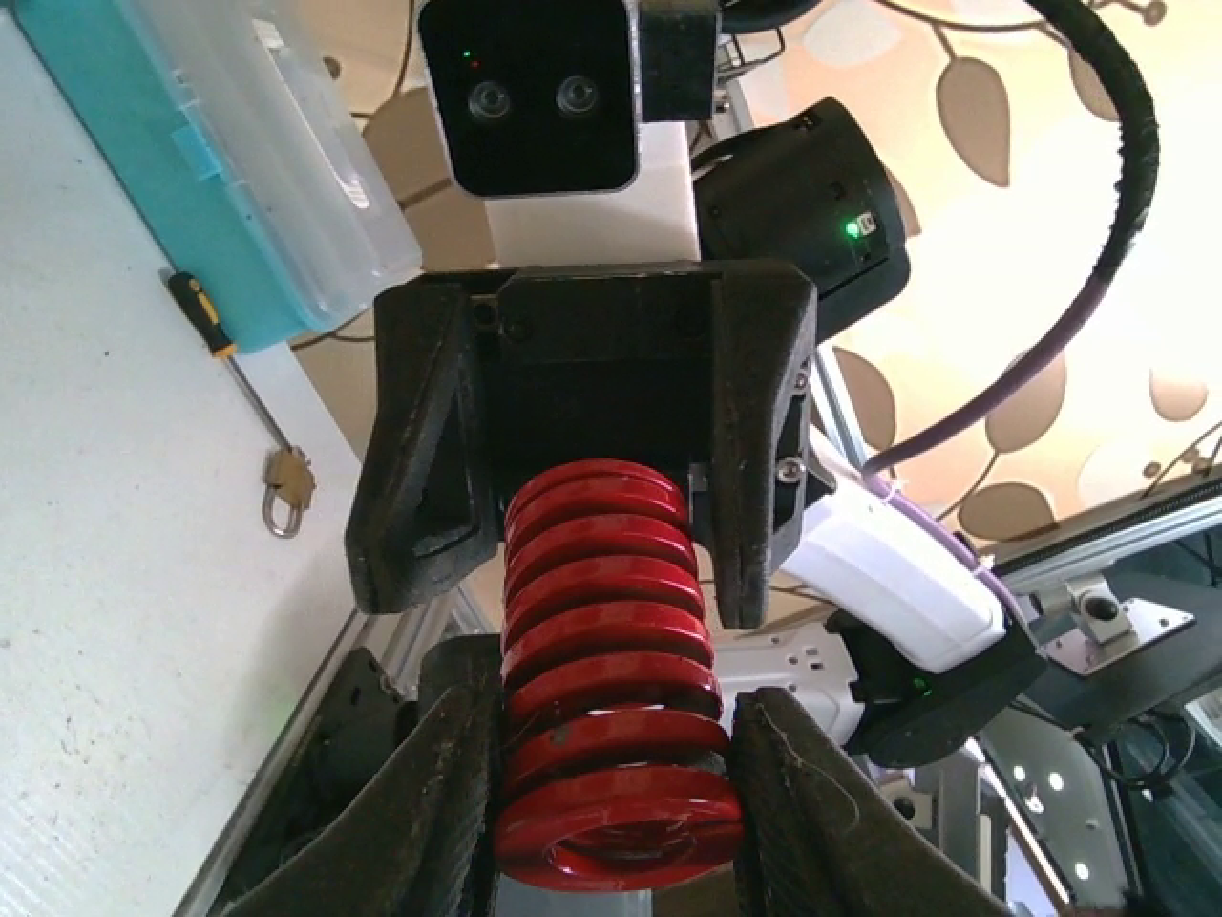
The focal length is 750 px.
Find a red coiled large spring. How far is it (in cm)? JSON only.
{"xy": [617, 803], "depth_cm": 7.7}
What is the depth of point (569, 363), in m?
0.16
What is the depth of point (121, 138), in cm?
48.3
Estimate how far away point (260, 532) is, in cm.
49.9
